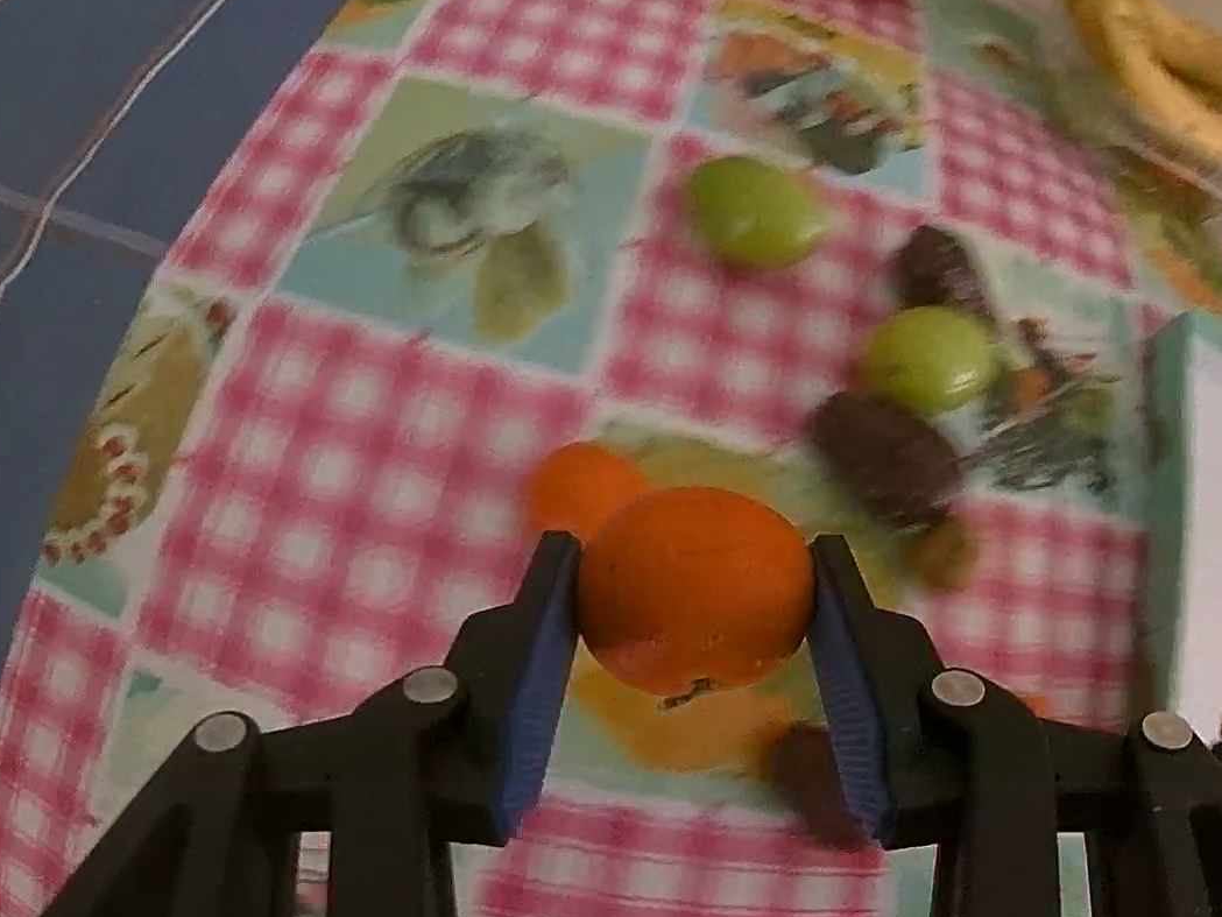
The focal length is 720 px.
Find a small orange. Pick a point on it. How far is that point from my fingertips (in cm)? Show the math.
Where the fingertips would meet: pixel (683, 548), depth: about 13.1 cm
Small orange: pixel (578, 486), depth: about 18.9 cm
Forward = object depth - fingertip depth = 18.9 - 13.1 = 5.8 cm
Right of the fingertips: about -2.8 cm
Down from the fingertips: about -0.1 cm
Straight-line distance = sqrt(forward^2 + right^2 + down^2) = sqrt(5.8^2 + (-2.8)^2 + (-0.1)^2) = 6.4 cm
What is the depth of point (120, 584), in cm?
16.4
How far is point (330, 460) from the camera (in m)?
0.201
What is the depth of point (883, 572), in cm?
22.9
